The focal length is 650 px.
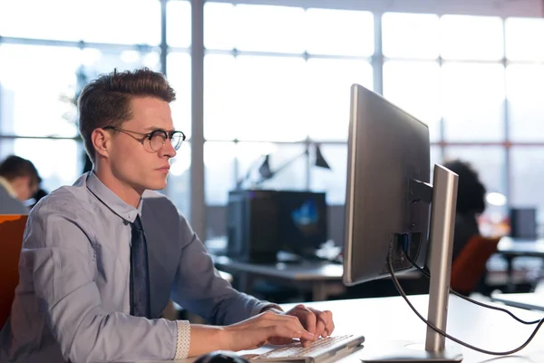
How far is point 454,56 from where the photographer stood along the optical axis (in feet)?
31.7

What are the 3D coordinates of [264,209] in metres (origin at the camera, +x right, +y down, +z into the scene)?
(-0.05, 0.18, 4.36)

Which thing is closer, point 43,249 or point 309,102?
point 43,249

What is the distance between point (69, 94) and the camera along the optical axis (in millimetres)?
7750

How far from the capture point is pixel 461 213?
12.4 feet

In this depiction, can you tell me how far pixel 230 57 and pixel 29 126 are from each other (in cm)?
273

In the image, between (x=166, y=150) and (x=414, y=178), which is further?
(x=166, y=150)

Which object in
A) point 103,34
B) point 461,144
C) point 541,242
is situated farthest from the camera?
point 461,144

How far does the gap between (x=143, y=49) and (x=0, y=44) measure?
167cm

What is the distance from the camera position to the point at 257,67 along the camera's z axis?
8.85 meters

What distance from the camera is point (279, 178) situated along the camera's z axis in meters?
9.09

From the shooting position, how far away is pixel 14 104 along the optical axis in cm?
768

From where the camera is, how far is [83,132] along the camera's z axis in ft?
5.61

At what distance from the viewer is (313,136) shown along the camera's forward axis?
9.03 m

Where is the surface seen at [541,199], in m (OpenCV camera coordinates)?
(4.22, 0.28, 10.19)

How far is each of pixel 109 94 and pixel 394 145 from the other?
785 mm

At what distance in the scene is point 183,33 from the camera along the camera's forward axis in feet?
26.8

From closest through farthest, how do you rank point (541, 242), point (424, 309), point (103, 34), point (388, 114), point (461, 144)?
point (388, 114) < point (424, 309) < point (541, 242) < point (103, 34) < point (461, 144)

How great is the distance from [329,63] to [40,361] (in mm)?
8060

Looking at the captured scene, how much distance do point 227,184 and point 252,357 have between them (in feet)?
24.9

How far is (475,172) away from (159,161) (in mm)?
2510

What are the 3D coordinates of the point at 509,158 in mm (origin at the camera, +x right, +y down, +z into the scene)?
(3592, -350, 9875)

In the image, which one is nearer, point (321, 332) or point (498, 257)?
point (321, 332)
